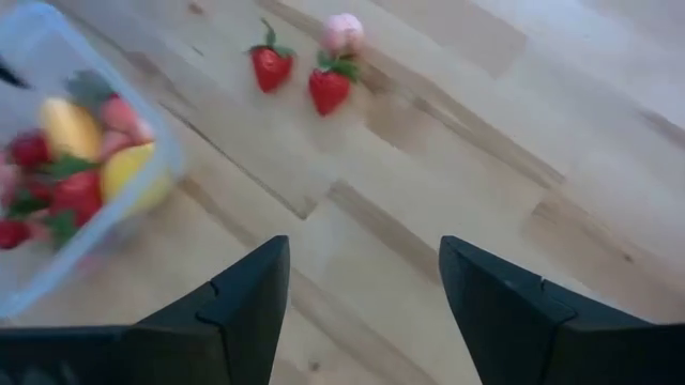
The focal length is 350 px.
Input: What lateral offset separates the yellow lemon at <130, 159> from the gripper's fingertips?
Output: 6.6 in to the left
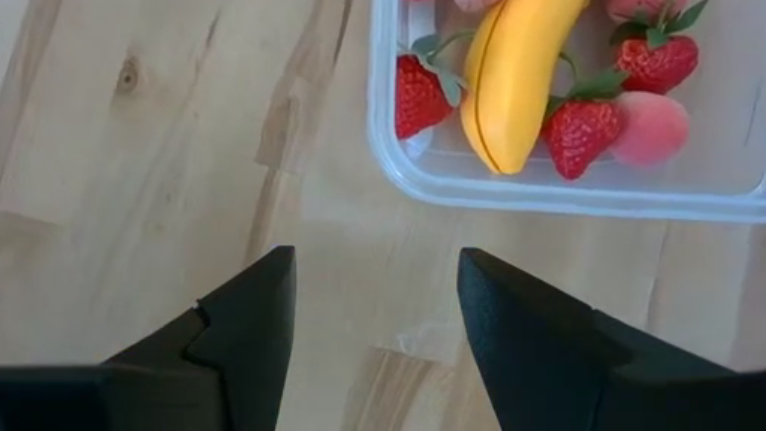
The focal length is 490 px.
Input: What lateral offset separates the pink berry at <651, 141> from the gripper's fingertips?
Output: 4.9 in to the right
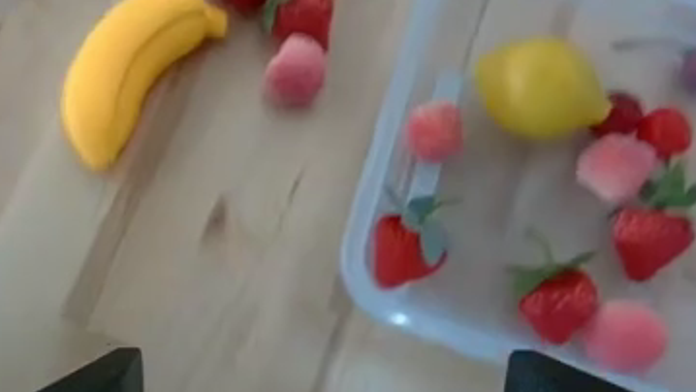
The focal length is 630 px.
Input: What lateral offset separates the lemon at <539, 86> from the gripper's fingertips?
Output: 4.2 in to the right
